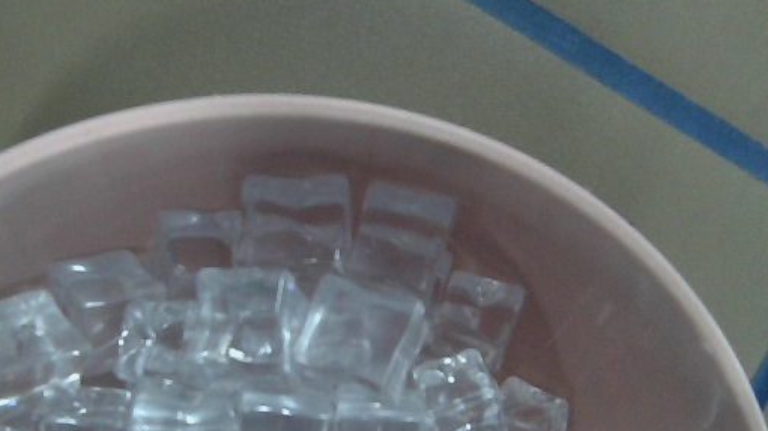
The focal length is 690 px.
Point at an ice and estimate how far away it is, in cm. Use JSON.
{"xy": [364, 332], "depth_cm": 15.7}
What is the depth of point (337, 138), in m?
0.127
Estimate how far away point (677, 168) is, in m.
0.224
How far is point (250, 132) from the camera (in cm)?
12.4
